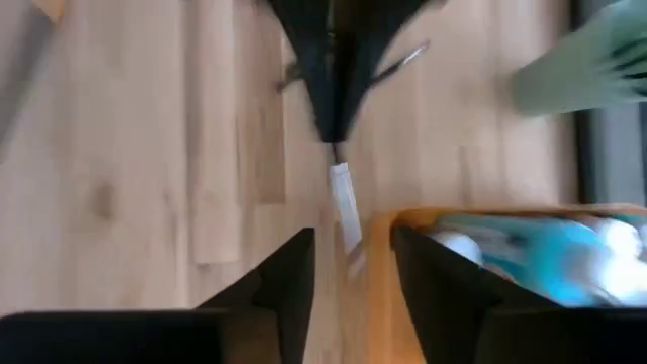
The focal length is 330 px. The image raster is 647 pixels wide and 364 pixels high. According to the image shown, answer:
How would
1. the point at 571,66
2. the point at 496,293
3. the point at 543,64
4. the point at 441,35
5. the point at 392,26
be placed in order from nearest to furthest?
the point at 496,293 < the point at 392,26 < the point at 571,66 < the point at 543,64 < the point at 441,35

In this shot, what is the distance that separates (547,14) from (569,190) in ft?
0.657

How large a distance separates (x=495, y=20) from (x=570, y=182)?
19.7 centimetres

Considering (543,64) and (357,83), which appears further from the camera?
(543,64)

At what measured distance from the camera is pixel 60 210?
0.260m

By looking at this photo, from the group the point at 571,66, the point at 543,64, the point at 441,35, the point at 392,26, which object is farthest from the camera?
the point at 441,35

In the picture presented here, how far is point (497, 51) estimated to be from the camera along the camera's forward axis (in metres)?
0.352

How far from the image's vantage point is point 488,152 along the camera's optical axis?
344mm

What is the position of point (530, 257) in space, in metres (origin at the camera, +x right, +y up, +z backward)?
(0.121, -0.046, -0.198)

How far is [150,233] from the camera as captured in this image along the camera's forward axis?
0.897 ft

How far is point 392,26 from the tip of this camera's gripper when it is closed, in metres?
0.085

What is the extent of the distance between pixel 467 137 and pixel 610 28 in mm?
138

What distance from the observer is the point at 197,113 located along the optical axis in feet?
0.937

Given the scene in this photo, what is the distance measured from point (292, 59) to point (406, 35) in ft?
0.393

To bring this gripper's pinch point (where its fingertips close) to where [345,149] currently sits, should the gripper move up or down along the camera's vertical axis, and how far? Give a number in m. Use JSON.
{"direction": "up", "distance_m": 0.050}

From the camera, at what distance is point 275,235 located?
0.295 m

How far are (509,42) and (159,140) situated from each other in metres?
0.368

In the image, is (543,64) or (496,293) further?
(543,64)

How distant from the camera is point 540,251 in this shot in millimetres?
194

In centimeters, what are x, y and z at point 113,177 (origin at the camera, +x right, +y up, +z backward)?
(-18.0, 0.4, -26.9)

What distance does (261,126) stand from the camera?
0.973 feet

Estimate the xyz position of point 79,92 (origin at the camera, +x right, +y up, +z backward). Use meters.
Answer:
(-0.207, 0.074, -0.267)

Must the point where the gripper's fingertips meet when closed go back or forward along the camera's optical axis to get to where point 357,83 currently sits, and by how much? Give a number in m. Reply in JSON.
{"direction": "forward", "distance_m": 0.035}

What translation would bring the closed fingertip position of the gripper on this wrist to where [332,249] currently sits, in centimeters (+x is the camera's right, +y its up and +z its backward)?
(-0.9, -4.4, -19.6)

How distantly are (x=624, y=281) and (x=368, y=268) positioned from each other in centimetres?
18.6

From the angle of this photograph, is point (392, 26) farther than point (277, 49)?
No

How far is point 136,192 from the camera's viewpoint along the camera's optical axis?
0.273 m
